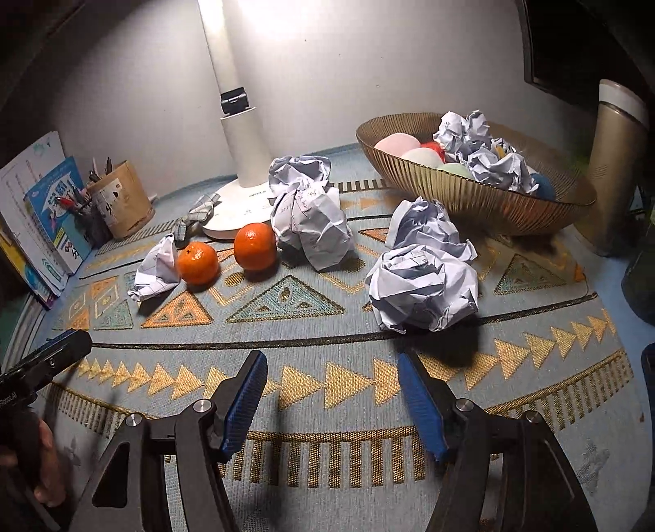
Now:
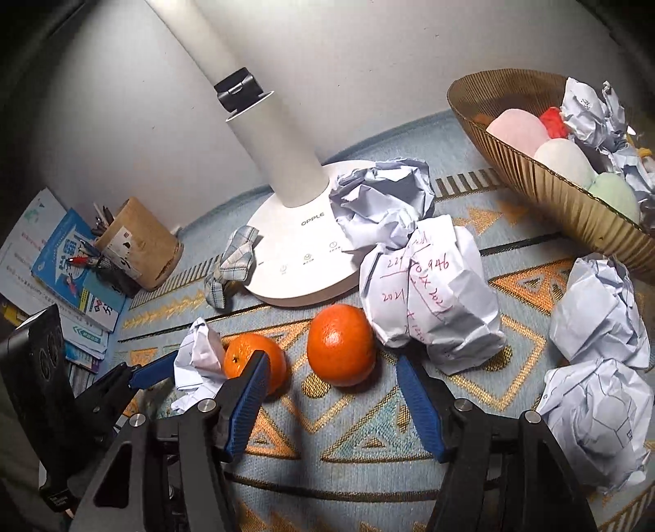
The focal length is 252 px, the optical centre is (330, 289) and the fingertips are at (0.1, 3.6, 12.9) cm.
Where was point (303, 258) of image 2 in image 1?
[245, 211]
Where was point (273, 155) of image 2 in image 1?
[243, 148]
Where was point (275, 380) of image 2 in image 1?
[208, 272]
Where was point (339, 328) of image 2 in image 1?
[255, 229]
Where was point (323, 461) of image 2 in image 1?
[227, 322]
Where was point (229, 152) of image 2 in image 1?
[214, 144]
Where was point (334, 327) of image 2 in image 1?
[252, 229]
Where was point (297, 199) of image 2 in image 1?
[251, 180]
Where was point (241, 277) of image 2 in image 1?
[202, 218]
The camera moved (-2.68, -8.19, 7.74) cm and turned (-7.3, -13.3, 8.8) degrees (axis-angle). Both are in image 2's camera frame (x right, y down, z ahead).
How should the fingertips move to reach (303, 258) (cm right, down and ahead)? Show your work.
In image 1: (245, 211)
Lens distortion: too large to triangulate
Depth ≈ 17.5 cm
Right of the camera = (x − centre x) × depth / focal length = (303 − 330) × 17.5 / 252 = -1.9 cm
Down from the camera = (y − centre y) × depth / focal length = (258 − 289) × 17.5 / 252 = -2.2 cm
From the fingertips = (right, down, depth) − fingertips = (-1.9, -2.2, 17.5) − (0.1, 3.6, 12.9) = (-2.0, -5.8, 4.6) cm
If I closed now, would that point be between the fingertips? no
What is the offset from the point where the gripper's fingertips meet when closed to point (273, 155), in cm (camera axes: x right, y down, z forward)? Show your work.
In image 1: (243, 148)
Lens distortion: too large to triangulate
Depth ≈ 17.4 cm
Right of the camera ≈ -4.4 cm
Down from the camera ≈ -10.4 cm
From the fingertips = (right, down, depth) − fingertips = (-4.4, -10.4, 17.4) − (0.1, 3.6, 12.9) = (-4.5, -14.0, 4.5) cm
If I closed now, would that point be between the fingertips? no
